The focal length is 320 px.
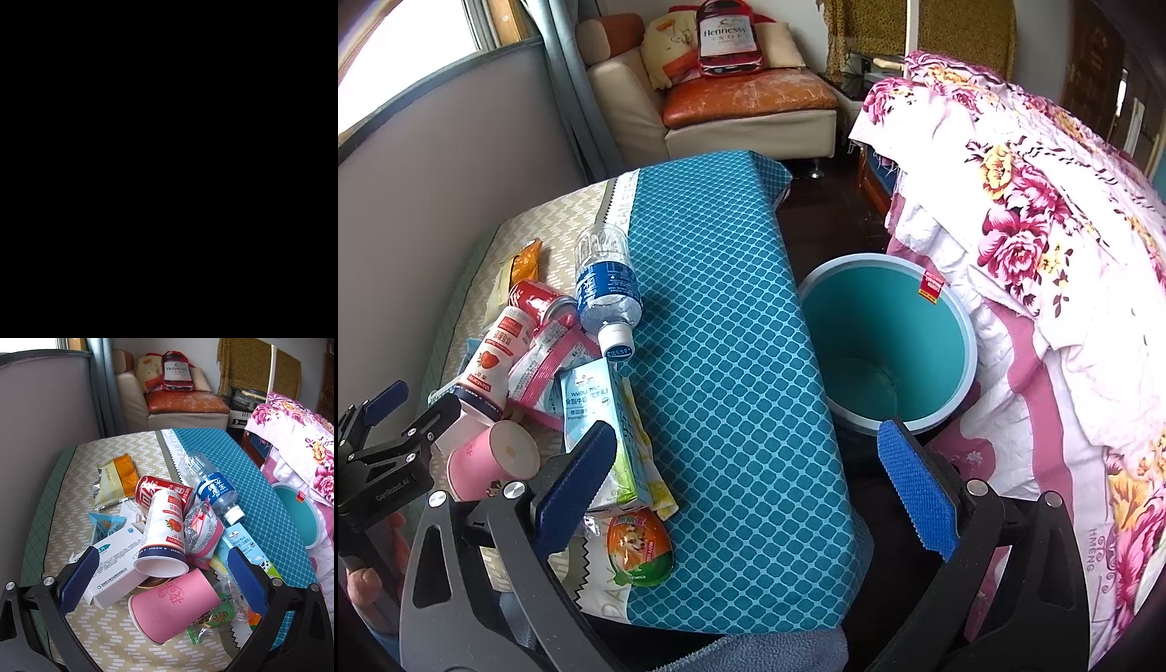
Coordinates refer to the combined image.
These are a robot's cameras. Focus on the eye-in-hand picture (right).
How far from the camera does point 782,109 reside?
918 millimetres

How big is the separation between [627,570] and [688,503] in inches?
2.94

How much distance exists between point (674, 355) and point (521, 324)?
15.5 centimetres

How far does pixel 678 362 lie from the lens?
0.928 feet

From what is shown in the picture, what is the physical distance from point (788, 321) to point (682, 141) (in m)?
1.024

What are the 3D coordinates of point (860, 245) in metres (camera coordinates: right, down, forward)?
(0.402, -0.315, 1.051)

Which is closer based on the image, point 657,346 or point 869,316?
point 657,346

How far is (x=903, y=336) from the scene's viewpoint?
45.7 cm

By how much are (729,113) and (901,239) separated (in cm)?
79.0

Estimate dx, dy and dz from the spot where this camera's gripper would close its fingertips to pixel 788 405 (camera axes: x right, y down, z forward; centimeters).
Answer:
(3.3, 2.1, 12.1)

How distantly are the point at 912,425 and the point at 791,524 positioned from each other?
0.158m

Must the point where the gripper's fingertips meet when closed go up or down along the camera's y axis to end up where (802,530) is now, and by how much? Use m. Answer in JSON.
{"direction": "down", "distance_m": 0.108}

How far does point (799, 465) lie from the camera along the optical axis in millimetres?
224

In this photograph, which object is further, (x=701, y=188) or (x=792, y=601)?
(x=701, y=188)

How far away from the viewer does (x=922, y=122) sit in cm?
43.0

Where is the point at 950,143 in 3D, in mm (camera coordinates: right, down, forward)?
(341, -320, 380)

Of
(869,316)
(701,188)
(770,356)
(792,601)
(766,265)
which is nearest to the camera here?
(792,601)

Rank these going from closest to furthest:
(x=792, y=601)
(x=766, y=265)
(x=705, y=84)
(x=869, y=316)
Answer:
(x=792, y=601) < (x=766, y=265) < (x=869, y=316) < (x=705, y=84)

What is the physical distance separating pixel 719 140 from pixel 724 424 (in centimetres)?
108.6

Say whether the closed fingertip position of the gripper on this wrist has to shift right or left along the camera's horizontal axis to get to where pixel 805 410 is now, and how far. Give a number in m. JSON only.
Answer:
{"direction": "right", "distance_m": 0.045}

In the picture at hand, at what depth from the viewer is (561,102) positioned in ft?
2.415

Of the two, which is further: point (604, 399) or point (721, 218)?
point (721, 218)

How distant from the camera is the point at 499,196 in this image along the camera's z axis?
0.594 m

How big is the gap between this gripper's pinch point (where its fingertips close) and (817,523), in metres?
0.135

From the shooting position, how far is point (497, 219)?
0.591 metres

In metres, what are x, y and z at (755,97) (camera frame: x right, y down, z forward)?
(0.033, -0.840, 0.906)

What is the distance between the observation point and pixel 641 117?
890mm
